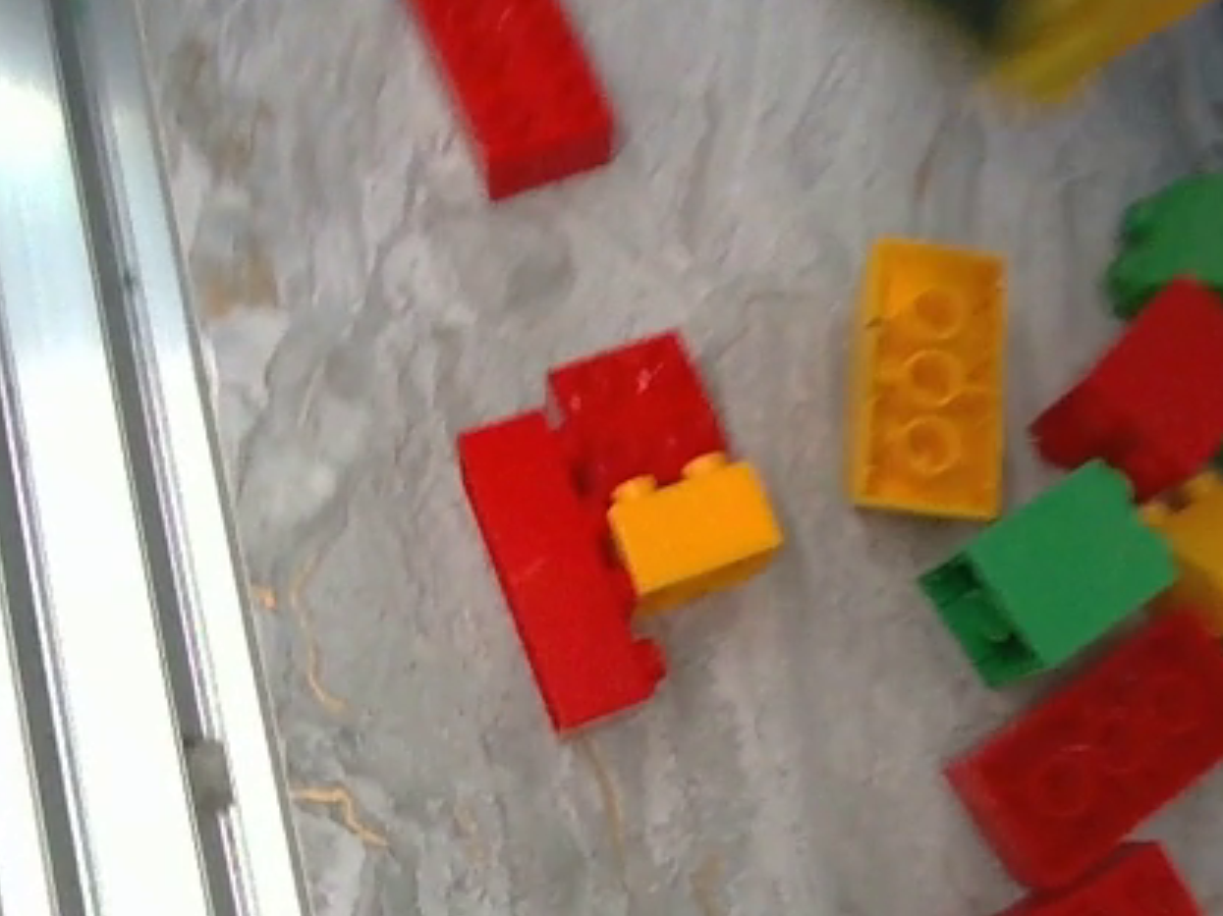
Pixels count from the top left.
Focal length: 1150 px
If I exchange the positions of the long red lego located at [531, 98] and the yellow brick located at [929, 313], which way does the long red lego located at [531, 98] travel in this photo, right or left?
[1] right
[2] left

[1] right

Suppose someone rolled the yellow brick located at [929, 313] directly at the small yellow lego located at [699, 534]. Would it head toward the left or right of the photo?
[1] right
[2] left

[2] left

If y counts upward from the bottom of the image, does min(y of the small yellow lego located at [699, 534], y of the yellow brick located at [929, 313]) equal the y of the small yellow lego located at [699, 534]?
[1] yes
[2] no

[1] yes

